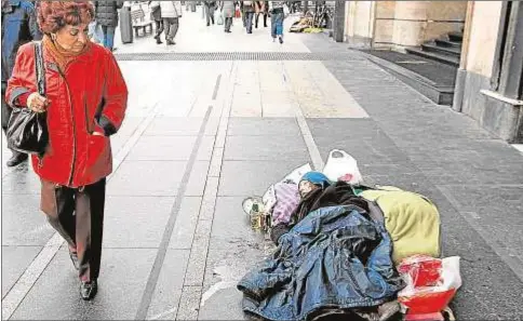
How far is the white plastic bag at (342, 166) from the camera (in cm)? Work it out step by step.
Endpoints: (322, 171), (360, 171)
True size ≈ 28.1 cm
Size in the image = 360 - 322 = 38 px
Focal length ≈ 570 px
Depth = focal length * true size / size in the image = 570 * 28.1 / 38 = 421.5 cm
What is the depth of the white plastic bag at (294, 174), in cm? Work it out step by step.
Endpoints: (285, 181), (308, 163)
True size ≈ 22.9 cm
Size in the image = sqrt((308 - 285)^2 + (181 - 163)^2) = 29 px
Depth = focal length * true size / size in the image = 570 * 22.9 / 29 = 450.1 cm
